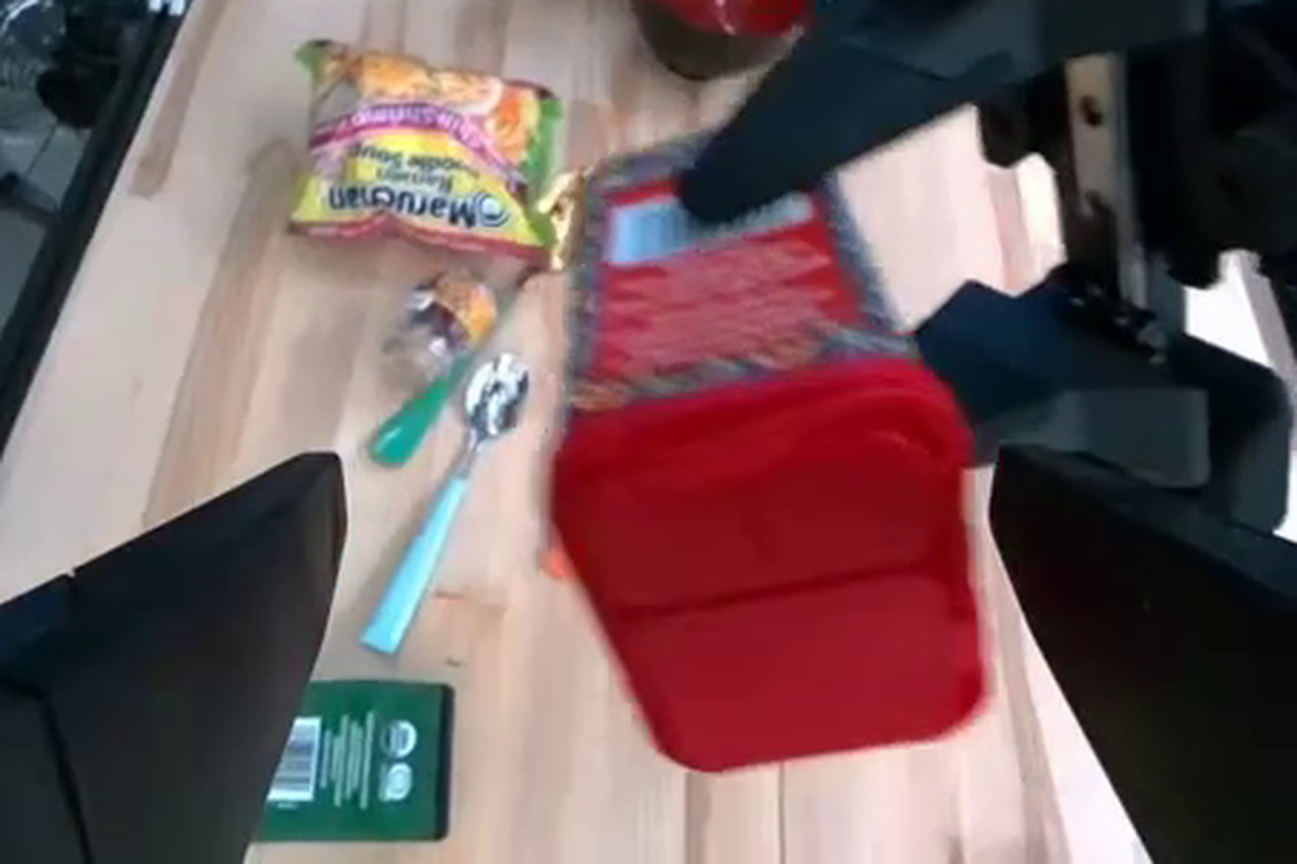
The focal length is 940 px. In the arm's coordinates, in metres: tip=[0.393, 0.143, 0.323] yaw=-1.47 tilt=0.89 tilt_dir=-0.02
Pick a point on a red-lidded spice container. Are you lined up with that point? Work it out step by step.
Red-lidded spice container: at (764, 449)
Spot straight below the gripper: (696, 502)
Offset right in the image ≈ 0.004 m
Offset up in the image ≈ 0.001 m
Image right, in the arm's axes = (cos(yaw), sin(yaw)) = (cos(-1.47), sin(-1.47)) = (0.101, -0.995)
Image up, in the arm's axes = (-sin(yaw), cos(yaw)) = (0.995, 0.101)
Move = offset right × image right + offset up × image up = 0.004 × (0.101, -0.995) + 0.001 × (0.995, 0.101) = (0.001, -0.004) m
Goal = tip + move = (0.393, 0.143) + (0.001, -0.004) = (0.394, 0.139) m
Distance to move = √(0.001² + (-0.004)²) = 0.004 m
Lined up (within 0.02 m)? 0.004 < 0.02, so yes
